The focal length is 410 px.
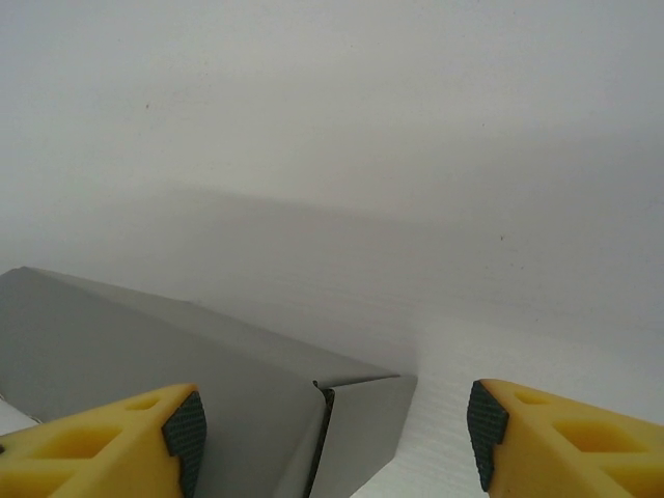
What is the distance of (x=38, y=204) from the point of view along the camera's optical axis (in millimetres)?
338

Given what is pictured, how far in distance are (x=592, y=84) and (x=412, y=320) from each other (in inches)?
5.73

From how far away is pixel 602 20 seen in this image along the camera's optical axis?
20.2cm

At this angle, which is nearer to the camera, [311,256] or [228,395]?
[228,395]

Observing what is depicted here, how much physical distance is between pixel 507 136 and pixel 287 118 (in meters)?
0.134

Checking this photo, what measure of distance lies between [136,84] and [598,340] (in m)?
0.361

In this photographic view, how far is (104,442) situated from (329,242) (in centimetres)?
16.6

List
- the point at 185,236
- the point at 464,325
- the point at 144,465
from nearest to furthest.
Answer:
the point at 144,465
the point at 464,325
the point at 185,236

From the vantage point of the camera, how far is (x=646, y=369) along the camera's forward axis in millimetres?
162

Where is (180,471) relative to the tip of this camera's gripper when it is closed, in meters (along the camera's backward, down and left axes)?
(0.012, 0.010, 0.032)

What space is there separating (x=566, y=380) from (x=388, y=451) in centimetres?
8.2

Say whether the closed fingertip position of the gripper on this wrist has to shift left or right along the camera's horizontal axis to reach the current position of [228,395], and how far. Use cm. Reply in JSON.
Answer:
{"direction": "left", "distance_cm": 2.8}

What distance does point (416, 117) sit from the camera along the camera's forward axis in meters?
0.228

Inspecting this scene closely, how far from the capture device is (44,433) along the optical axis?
0.225 feet

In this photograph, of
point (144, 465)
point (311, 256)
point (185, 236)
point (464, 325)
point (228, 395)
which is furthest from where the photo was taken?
point (185, 236)

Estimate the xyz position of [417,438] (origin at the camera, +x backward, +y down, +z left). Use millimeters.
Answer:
(-187, 88, -39)

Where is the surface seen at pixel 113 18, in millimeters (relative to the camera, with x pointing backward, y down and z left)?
(-366, -210, 201)

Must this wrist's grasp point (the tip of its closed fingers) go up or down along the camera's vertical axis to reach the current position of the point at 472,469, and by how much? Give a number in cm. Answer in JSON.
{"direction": "down", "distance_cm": 6.1}

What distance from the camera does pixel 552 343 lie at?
0.176 m

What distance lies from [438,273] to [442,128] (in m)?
0.080

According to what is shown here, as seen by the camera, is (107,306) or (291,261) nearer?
(107,306)

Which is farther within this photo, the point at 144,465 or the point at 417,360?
the point at 417,360

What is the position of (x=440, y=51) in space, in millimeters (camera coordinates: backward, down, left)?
(-232, -114, -61)

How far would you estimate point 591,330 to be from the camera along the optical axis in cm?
17.2

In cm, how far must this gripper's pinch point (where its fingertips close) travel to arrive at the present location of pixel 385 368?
10.9

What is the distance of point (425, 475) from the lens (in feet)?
0.597

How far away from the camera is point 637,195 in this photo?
17.8 centimetres
